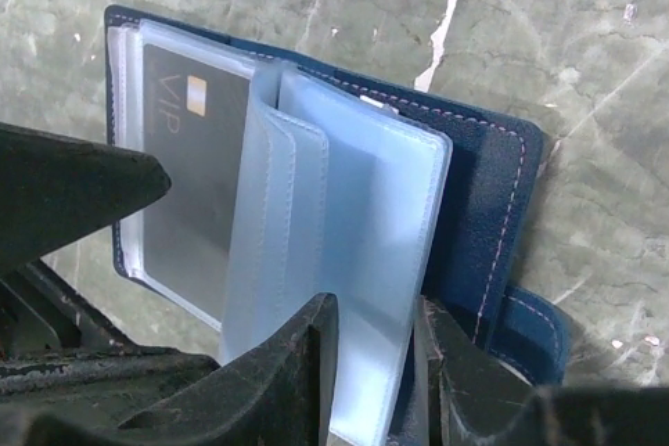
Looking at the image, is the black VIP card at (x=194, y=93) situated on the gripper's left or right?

left

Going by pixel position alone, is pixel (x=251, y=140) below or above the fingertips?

above

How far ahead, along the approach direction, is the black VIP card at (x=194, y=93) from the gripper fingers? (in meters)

0.069 m

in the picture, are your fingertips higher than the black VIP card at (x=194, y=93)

no

